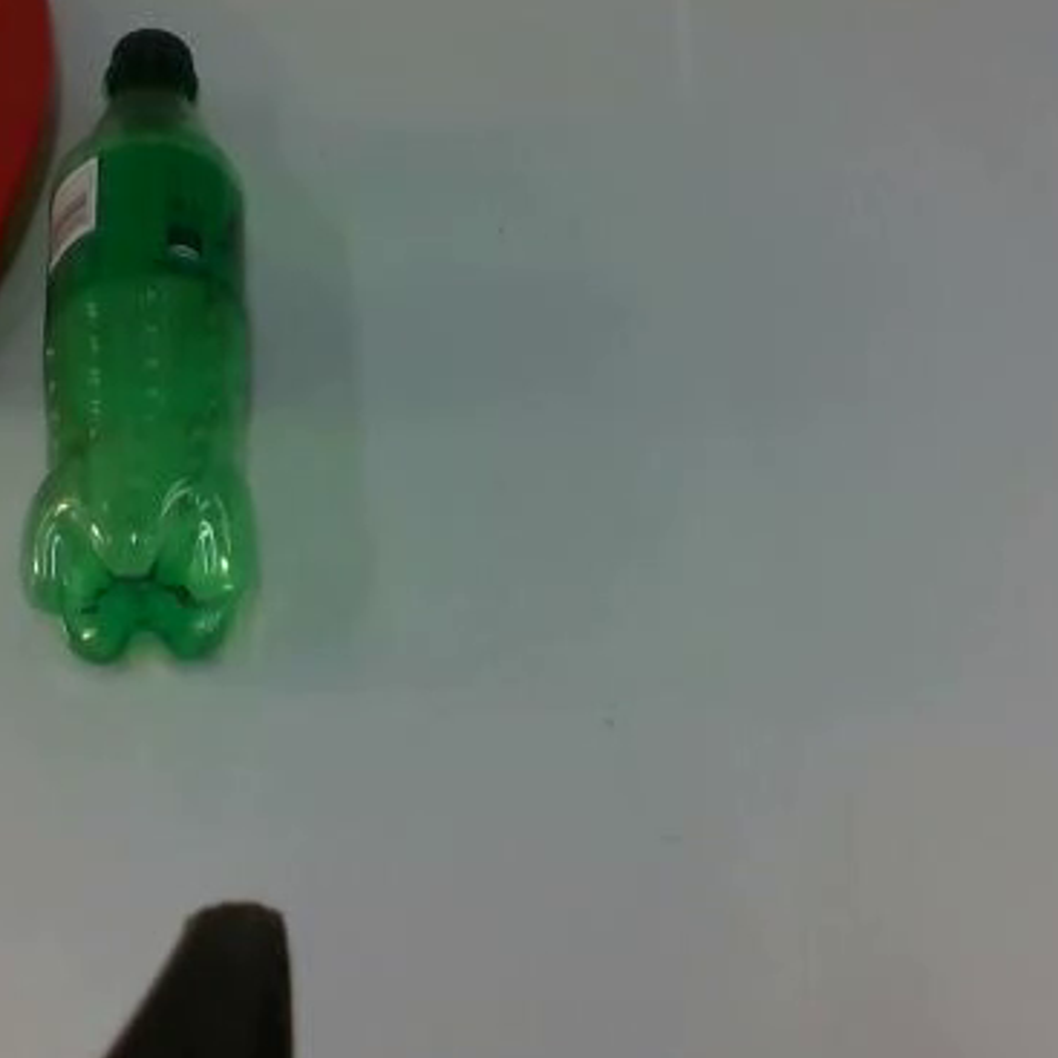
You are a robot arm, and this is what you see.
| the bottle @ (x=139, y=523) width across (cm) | 6 |
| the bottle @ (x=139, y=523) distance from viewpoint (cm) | 45 |
